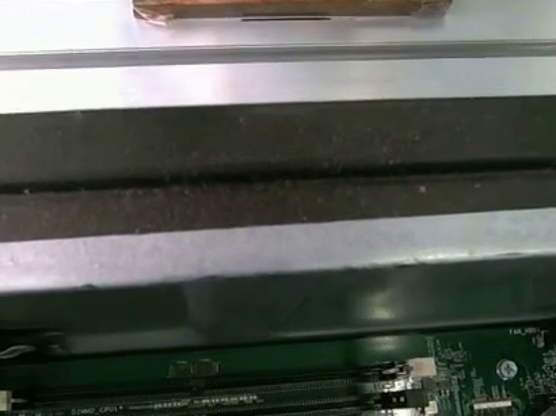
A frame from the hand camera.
**Can you estimate how far the point at [294, 361] is from the point at [440, 351]? (Unit: meters) No need to be exact.**
It's about 0.06 m.

**Find the depth of the point at [294, 361]. (Unit: meters) No need to be exact.**
The camera is 0.19 m from the point at [294, 361].

**Give me the range from the camera to the point at [440, 351]. (Unit: meters) No need to be exact.**
Depth: 0.20 m.

